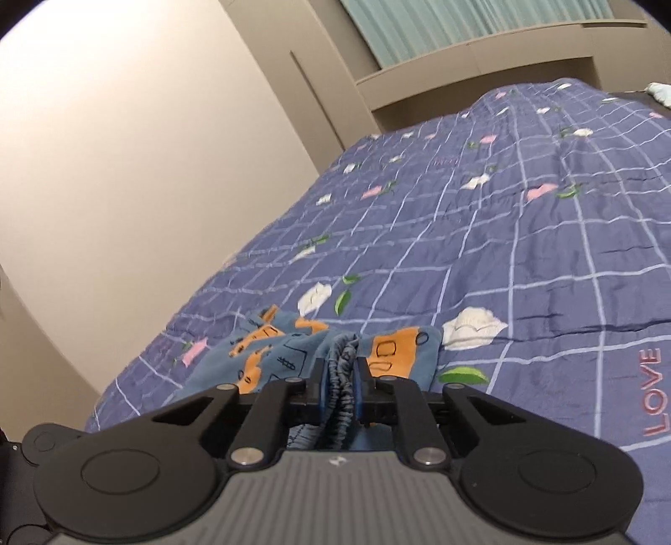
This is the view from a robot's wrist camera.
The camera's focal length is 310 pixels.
Input: Tell me the distance from the viewpoint to point 140,332. (in metres) Use a full sentence.
Output: From the lens, point 140,332 is about 1.2 metres away.
Input: How far does the camera sit from point 188,74, in metres? Use a full sentence.
Output: Point 188,74 appears at a camera distance of 1.3 metres.
Input: Is the camera closer to point 183,100 than to point 570,377? Answer yes or no.
Output: no
Input: Depth-wise, how much farther is point 164,180 than point 460,275, in metres? Use a full sentence.
Output: The distance from the camera to point 164,180 minus the distance to point 460,275 comes out to 1.0 metres.
Input: Any idea how far point 140,332 is from point 183,100, in metres? Use a full sentence.
Output: As the crow flies, point 140,332 to point 183,100 is 1.3 metres.
